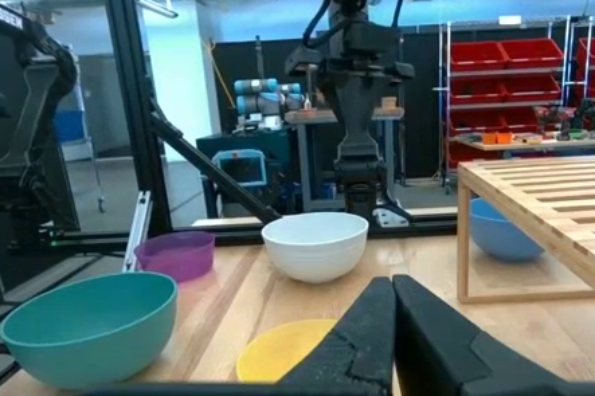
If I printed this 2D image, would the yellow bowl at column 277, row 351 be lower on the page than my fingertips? yes
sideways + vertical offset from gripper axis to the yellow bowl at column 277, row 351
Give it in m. left: 0.073; down: 0.196
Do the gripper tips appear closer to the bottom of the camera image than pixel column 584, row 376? no
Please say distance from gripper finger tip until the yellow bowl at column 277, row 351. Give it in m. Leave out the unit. 0.310
